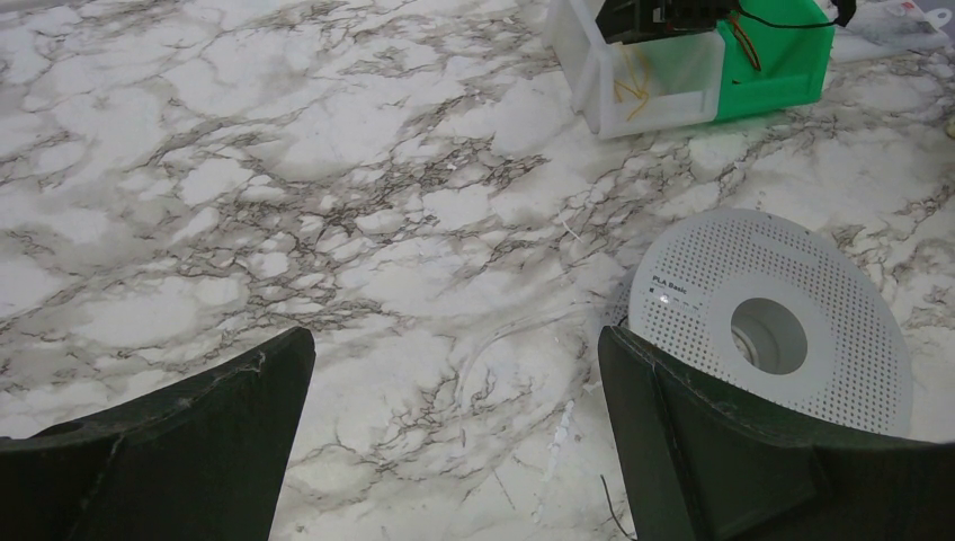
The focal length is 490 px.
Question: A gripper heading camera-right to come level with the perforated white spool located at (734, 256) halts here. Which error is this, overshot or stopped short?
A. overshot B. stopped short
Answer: B. stopped short

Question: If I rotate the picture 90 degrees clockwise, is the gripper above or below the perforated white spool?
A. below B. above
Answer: B. above

